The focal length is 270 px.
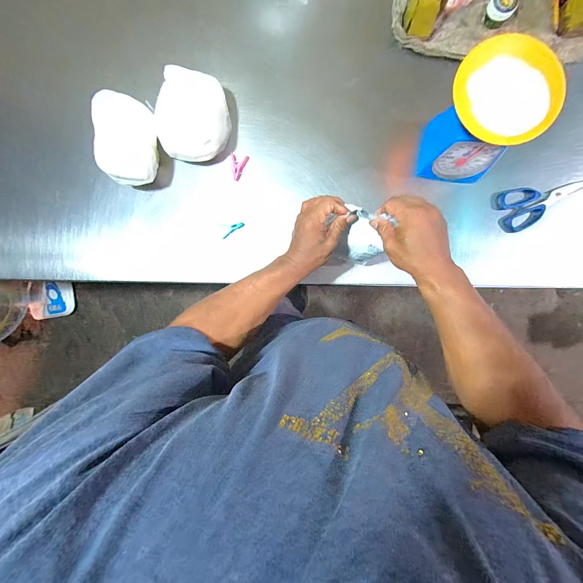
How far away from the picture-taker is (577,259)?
604 millimetres

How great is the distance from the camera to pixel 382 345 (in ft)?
1.226

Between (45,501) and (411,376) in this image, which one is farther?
(411,376)

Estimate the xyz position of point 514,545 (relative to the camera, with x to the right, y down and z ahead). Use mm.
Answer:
(131, 149, 157)

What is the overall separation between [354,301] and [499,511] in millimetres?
1209

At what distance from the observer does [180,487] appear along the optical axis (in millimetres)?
148

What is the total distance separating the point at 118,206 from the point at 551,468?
2.660ft

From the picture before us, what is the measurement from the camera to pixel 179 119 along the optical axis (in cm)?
51.0

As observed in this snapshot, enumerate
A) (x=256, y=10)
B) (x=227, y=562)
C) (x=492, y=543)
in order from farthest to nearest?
(x=256, y=10), (x=492, y=543), (x=227, y=562)

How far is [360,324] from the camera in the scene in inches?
54.36

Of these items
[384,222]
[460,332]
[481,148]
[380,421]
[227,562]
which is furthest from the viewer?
[481,148]

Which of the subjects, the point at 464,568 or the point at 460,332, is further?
the point at 460,332

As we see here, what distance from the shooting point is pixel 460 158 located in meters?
0.498

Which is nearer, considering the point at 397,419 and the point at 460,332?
the point at 397,419

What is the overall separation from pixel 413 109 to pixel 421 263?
0.501 meters

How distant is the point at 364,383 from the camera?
0.284m

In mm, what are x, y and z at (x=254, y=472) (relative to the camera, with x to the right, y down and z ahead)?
(-22, 108, 160)

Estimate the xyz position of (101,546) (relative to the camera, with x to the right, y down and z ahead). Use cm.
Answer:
(-8.8, 11.9, 12.4)

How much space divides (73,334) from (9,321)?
0.352m

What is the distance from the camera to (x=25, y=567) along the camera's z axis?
0.368ft

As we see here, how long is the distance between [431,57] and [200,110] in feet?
1.607

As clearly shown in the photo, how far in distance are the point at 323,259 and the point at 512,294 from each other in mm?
1394

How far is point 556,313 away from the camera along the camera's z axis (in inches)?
52.10
